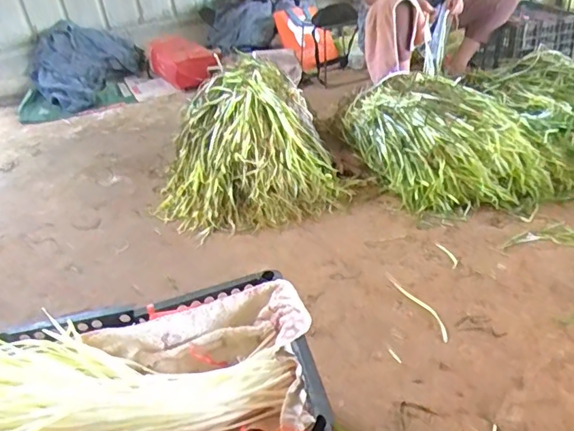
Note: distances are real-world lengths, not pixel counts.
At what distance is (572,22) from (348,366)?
2188mm

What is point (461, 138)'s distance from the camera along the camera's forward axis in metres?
1.471

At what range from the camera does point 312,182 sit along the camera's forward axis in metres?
1.606

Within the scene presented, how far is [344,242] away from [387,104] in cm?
58.8

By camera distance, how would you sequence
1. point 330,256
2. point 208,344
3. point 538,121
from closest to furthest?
point 208,344, point 330,256, point 538,121

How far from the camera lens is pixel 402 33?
2.091 meters

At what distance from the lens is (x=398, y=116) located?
1654 millimetres

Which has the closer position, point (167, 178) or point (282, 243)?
point (282, 243)

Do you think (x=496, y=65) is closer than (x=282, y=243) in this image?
No

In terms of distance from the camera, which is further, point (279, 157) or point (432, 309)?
point (279, 157)

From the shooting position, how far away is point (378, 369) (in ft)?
3.304

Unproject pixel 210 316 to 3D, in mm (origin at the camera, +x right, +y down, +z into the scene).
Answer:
(-121, 158, 784)

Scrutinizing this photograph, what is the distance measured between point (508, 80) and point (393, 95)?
0.789 metres

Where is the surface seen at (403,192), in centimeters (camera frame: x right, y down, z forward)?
(36.5, -7.2, 156.0)

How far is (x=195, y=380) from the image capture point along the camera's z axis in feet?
2.269

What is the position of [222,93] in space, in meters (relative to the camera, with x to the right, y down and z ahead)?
(-0.226, -0.425, 1.739)

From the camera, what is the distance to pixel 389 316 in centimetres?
113.1

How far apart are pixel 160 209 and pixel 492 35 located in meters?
1.822

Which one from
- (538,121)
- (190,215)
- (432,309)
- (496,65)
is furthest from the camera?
(496,65)

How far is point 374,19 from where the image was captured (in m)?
2.173

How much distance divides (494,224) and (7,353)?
1.208 metres

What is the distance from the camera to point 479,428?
86.6cm

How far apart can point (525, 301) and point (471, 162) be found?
0.464m
